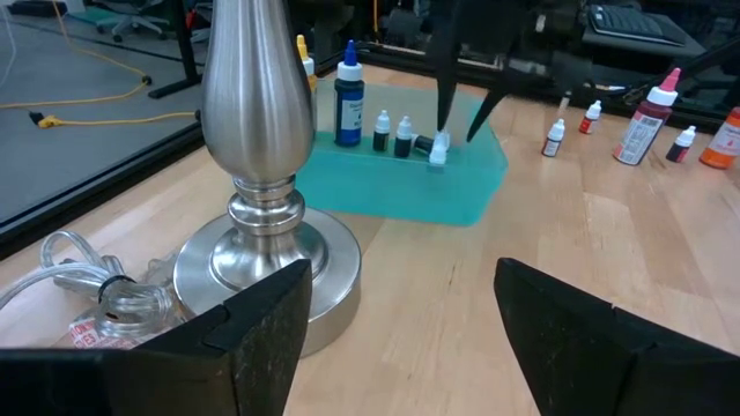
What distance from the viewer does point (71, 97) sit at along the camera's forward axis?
2452mm

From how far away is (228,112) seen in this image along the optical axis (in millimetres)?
176

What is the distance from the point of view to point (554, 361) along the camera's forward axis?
82 millimetres

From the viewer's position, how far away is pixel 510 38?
11.03 inches

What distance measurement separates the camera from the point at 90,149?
1.972m

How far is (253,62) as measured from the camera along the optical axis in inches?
6.66

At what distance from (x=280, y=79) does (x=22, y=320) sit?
0.238 m

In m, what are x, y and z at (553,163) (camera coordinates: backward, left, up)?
(-0.485, -0.234, 0.063)

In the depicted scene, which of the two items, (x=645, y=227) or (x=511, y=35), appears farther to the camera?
(x=645, y=227)

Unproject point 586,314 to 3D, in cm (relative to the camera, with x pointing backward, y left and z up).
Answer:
(-7.3, -4.2, -2.0)

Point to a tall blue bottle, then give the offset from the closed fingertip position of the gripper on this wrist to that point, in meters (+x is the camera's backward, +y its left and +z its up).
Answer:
(348,95), offset (-0.313, 0.038, 0.151)

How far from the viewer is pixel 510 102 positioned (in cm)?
65.5

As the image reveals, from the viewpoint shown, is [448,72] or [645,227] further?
[645,227]

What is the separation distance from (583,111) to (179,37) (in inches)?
114.68

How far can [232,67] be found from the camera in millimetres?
169

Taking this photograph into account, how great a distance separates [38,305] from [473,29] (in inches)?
14.62

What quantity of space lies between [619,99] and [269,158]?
68.1cm

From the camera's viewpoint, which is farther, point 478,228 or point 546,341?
point 478,228
